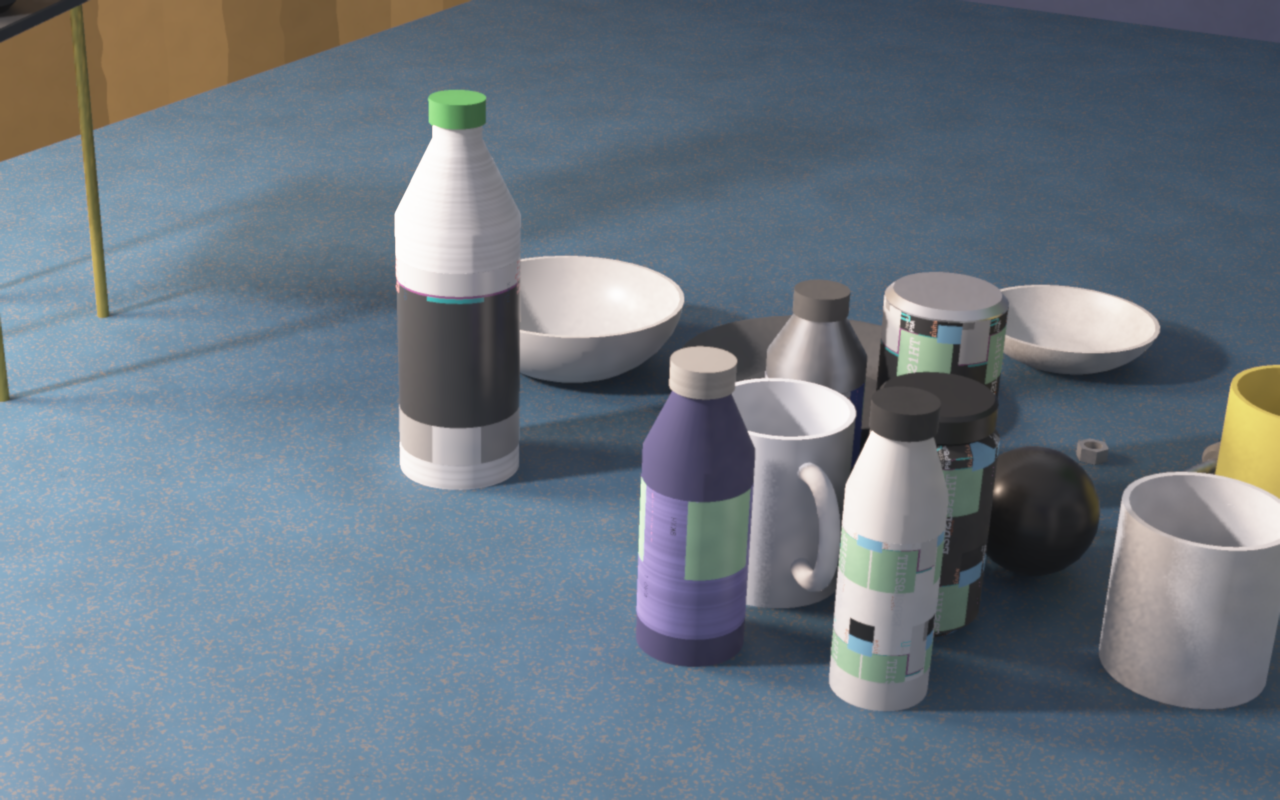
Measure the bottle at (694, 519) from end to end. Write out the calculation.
True size ≈ 15.2 cm
Endpoints: (686, 666), (705, 347)
Size in pixels = √((705 − 686)² + (666 − 347)²) = 320 px
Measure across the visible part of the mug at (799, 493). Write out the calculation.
True size ≈ 11.5 cm
Endpoints: (792, 380), (807, 604)
Size in pixels = √((807 − 792)² + (604 − 380)²) = 225 px
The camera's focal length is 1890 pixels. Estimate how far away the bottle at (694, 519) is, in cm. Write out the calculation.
Depth = focal length × true size ÷ size in pixels = 1890 × 15.2 ÷ 320 = 89.8 cm
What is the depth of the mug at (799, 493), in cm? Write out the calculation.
Depth = focal length × true size ÷ size in pixels = 1890 × 11.5 ÷ 225 = 96.6 cm
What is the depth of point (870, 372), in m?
1.205
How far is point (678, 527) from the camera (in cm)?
86.2
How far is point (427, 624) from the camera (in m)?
0.918
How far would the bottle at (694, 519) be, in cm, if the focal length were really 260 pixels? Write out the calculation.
Depth = focal length × true size ÷ size in pixels = 260 × 15.2 ÷ 320 = 12.3 cm
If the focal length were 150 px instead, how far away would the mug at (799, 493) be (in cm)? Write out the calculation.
Depth = focal length × true size ÷ size in pixels = 150 × 11.5 ÷ 225 = 7.7 cm
